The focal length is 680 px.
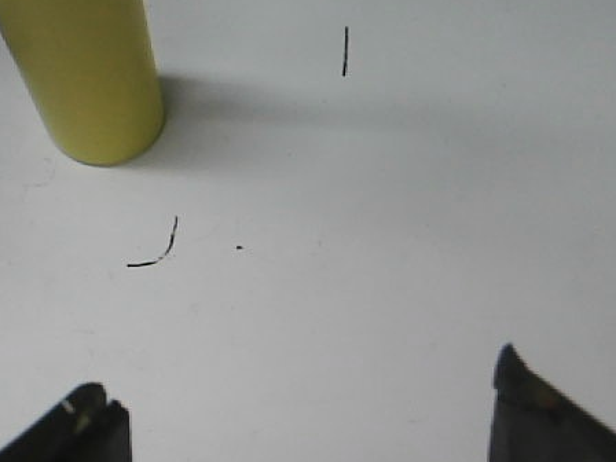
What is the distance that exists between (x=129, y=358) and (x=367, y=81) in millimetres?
208

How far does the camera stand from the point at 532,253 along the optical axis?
0.36 m

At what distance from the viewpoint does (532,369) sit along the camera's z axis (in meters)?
0.33

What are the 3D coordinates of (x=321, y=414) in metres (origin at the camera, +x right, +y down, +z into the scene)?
(0.006, 0.084, 0.310)

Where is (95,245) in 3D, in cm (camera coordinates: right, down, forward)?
(-10.7, 0.7, 34.1)

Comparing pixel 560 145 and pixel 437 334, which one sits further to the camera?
pixel 560 145

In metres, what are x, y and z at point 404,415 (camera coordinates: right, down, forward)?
(0.045, 0.085, 0.313)

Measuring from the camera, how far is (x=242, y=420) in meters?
0.31

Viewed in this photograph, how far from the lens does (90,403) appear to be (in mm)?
100

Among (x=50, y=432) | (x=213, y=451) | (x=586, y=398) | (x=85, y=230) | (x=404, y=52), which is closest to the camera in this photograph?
(x=50, y=432)

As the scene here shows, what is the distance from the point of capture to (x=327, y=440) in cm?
30.5

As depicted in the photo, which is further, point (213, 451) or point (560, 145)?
point (560, 145)

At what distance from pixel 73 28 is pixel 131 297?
12.8cm

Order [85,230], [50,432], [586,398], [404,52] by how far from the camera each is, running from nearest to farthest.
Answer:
[50,432] → [586,398] → [85,230] → [404,52]

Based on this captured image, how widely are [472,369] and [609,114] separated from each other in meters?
0.18

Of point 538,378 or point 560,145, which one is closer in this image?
point 538,378

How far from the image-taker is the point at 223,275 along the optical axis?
0.34 metres

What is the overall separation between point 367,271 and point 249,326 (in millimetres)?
67

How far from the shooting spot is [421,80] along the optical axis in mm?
405

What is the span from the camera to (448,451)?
0.31 meters

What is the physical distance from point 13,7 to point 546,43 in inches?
12.14

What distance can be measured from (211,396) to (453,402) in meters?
0.11

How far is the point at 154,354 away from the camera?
318 mm
